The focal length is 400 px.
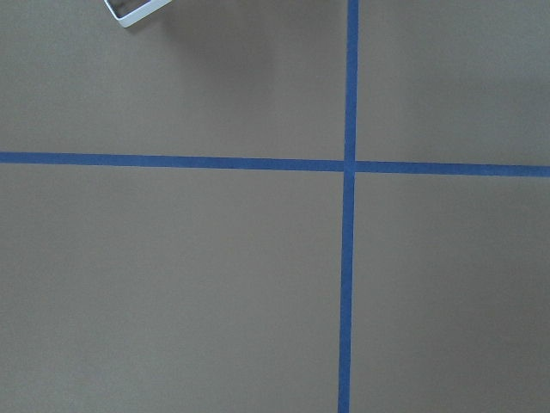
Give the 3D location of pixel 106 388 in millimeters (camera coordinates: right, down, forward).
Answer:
(-150, 159, 353)

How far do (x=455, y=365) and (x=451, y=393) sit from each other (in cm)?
2.5

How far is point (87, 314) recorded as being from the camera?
1.160ft

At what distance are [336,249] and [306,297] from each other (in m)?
0.050

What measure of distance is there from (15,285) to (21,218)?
0.059m

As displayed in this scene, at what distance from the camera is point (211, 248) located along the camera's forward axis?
13.87 inches

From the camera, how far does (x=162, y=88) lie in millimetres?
354

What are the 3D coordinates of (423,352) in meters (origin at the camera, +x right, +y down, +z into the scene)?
(0.129, 0.125, 0.348)

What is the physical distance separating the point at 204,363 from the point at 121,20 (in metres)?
0.308

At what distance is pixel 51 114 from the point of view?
355mm

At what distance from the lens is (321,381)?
0.350 meters

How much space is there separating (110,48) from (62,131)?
8.5cm

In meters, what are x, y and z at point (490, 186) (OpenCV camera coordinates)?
(0.188, -0.020, 0.349)

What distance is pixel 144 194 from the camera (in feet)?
1.160

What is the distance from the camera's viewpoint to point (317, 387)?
0.350 m

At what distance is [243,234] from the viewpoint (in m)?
0.352

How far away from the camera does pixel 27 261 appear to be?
35.5 centimetres

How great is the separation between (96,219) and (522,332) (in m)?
0.386
